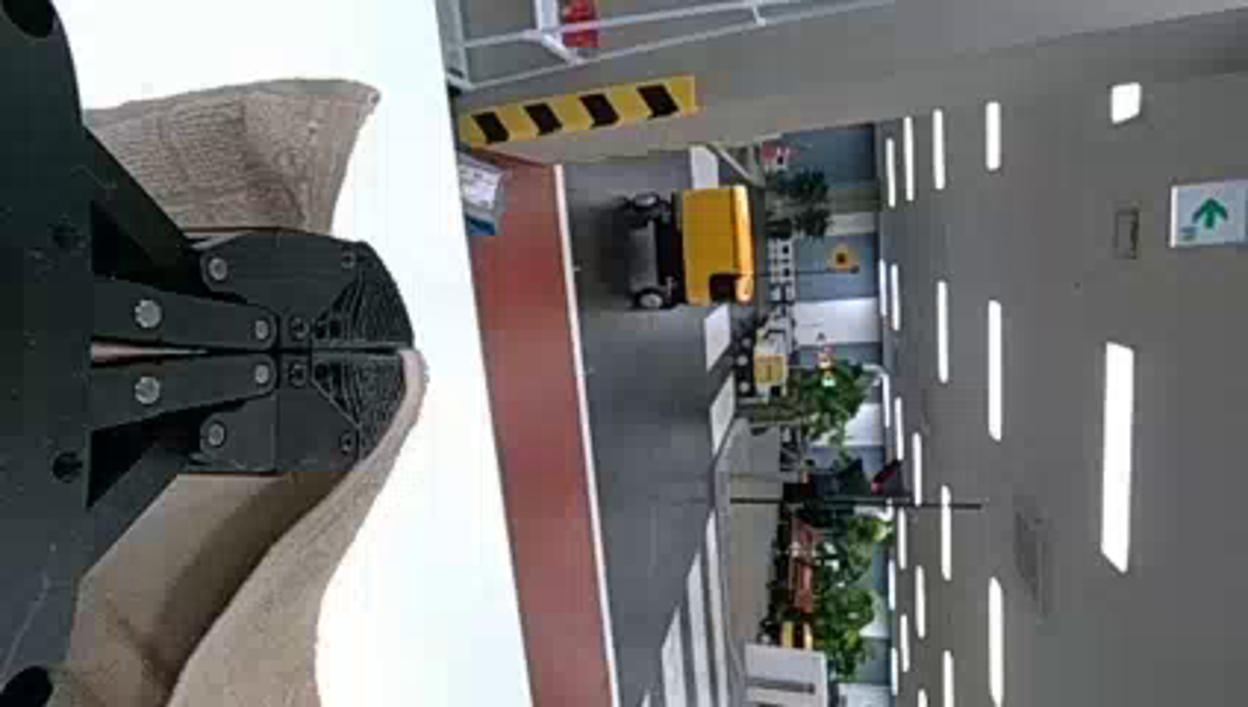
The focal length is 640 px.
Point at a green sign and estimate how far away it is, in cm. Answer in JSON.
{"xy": [1211, 216], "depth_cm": 232.5}
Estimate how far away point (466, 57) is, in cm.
201.7
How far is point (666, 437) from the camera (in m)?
4.893
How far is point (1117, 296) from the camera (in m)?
3.425
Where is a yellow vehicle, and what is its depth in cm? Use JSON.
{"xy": [719, 248], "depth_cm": 392.8}
